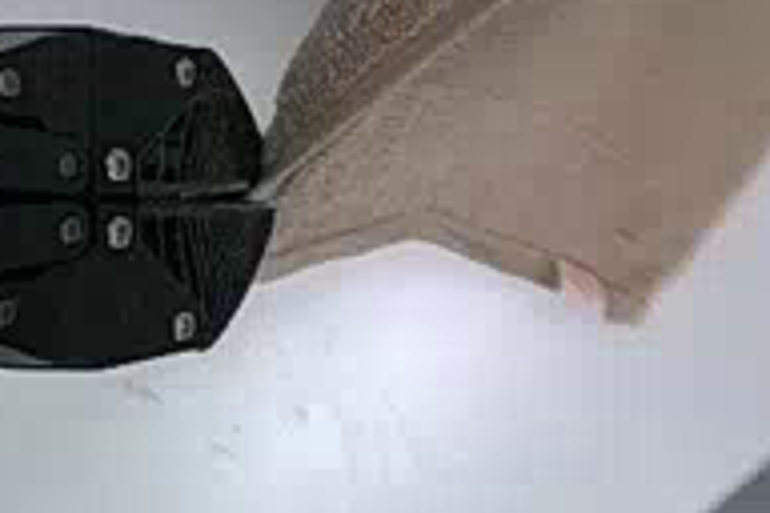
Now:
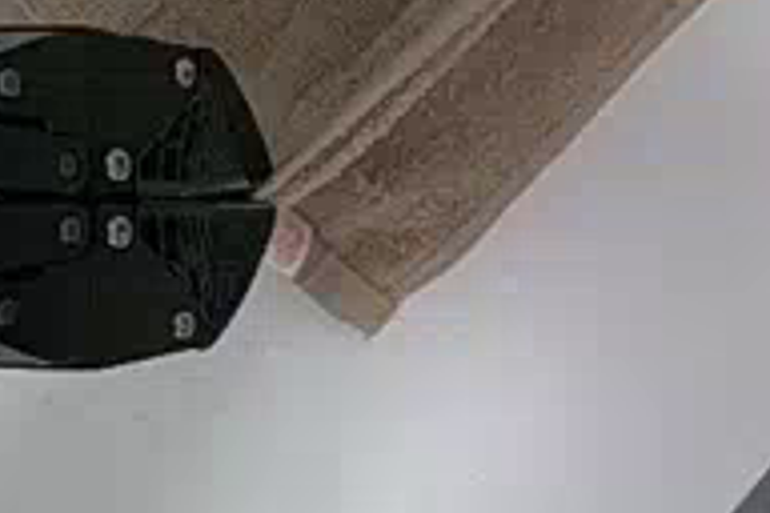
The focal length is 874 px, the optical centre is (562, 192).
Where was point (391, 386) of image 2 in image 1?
[505, 420]
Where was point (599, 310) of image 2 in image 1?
[650, 380]
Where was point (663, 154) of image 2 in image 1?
[716, 283]
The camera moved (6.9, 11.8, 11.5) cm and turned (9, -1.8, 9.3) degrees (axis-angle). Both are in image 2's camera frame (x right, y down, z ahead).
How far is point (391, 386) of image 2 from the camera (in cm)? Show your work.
Match in image 1: (505, 420)
Lens distortion: small
With the camera's turn undone = (505, 420) rotated by (-9, 1.8, -9.3) degrees = (581, 578)
Parallax in y = 578 − 386 = 192 px
Pixels from centre = 578 − 192 = 386 px
Depth = (focal length × move down − pixels from centre × move ahead) / parallax = (874 × 11.8 − 386 × 11.5) / 192 = (10313.2 − 4439) / 192 = 5874.2 / 192 = 30.6 cm
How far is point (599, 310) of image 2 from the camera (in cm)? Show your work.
Match in image 1: (650, 380)
Lens distortion: small
With the camera's turn undone = (650, 380) rotated by (-9, 1.8, -9.3) degrees = (725, 510)
Parallax in y = 510 − 310 = 200 px
Pixels from centre = 510 − 192 = 318 px
Depth = (focal length × move down − pixels from centre × move ahead) / parallax = (874 × 11.8 − 318 × 11.5) / 200 = (10313.2 − 3657) / 200 = 6656.2 / 200 = 33.3 cm
